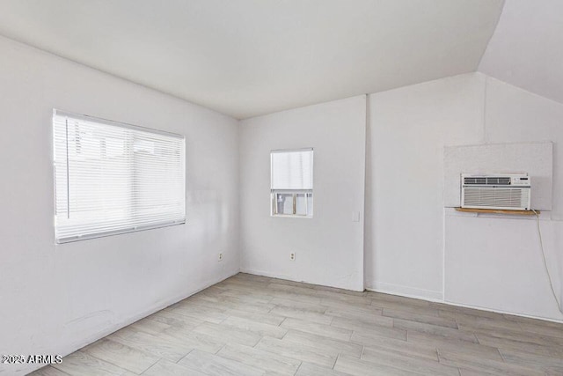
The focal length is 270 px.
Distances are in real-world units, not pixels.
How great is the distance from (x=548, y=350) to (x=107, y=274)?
398 cm

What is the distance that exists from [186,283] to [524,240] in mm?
3919

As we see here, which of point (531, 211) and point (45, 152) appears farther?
point (531, 211)

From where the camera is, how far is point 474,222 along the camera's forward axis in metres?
3.16

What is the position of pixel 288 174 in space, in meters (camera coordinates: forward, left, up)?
(4.12, -0.11, 0.20)

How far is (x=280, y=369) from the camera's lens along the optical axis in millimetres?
2105

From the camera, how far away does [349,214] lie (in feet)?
12.1

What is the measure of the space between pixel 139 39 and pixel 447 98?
3.28 metres

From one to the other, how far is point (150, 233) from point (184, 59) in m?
1.83

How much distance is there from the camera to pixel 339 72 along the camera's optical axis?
2.86 metres

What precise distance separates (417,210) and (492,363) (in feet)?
5.49

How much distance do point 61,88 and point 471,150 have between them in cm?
410

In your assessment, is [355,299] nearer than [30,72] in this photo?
No

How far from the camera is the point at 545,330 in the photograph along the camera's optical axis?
267 cm

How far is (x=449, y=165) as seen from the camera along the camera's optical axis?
10.5 ft

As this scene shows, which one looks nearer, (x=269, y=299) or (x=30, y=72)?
(x=30, y=72)

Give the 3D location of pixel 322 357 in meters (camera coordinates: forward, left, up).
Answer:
(2.25, -0.34, -1.40)

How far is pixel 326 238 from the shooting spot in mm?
3834

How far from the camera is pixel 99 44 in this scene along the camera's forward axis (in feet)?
6.72

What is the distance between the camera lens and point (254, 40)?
2.14 metres

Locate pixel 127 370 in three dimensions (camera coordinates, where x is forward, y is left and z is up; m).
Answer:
(2.08, 1.18, -1.39)
